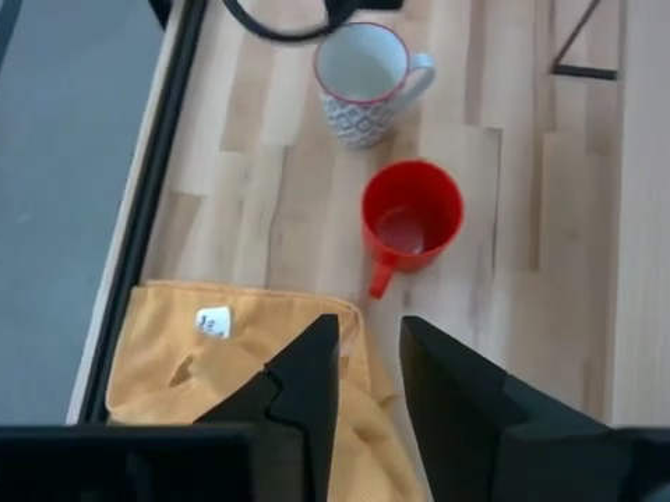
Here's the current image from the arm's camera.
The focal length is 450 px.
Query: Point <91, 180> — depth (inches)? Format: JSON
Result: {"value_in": 64.5}
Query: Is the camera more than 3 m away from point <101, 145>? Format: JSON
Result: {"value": false}
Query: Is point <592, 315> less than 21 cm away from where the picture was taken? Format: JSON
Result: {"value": false}
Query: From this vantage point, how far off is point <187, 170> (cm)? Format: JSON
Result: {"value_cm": 50.3}
